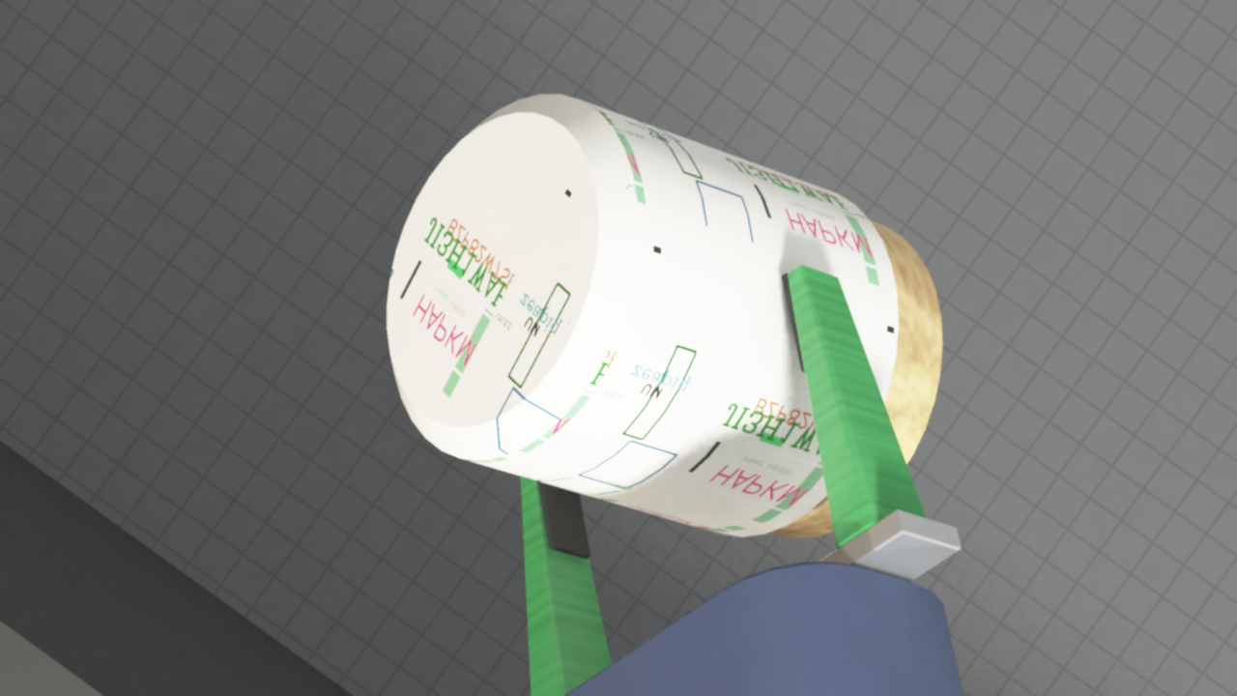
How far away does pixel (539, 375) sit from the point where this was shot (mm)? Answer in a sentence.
Pixel (539, 375) has a depth from the camera of 992 mm.
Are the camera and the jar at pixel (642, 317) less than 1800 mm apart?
Yes
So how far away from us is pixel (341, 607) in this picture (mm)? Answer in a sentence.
From the look of it, pixel (341, 607) is 1954 mm from the camera.
